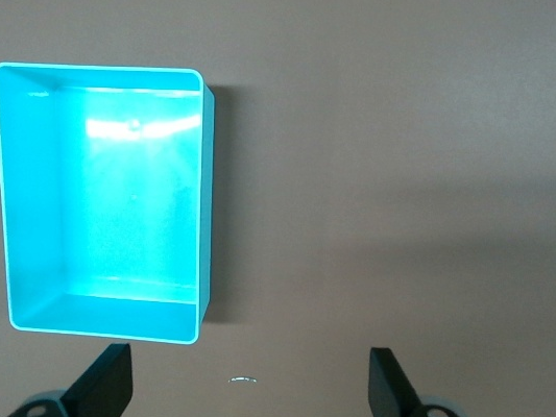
Give me the direct distance from the surface at 243,35 to the surface at 549,68.
Answer: Approx. 39.6 cm
Give me the direct distance from the surface at 301,94 to the surface at 502,216.
Answer: Approx. 31.7 cm
Give me the direct distance from the surface at 464,345 to the surface at 460,156.
Answer: Approx. 26.7 cm
